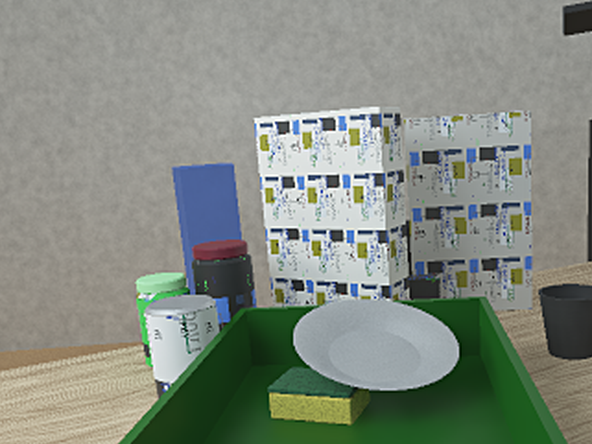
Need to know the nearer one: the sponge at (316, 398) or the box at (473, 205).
sponge

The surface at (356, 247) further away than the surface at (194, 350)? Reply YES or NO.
YES

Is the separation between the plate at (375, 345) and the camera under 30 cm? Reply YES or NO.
NO

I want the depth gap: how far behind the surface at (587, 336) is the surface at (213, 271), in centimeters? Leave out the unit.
11.0

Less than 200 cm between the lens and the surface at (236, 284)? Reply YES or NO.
YES

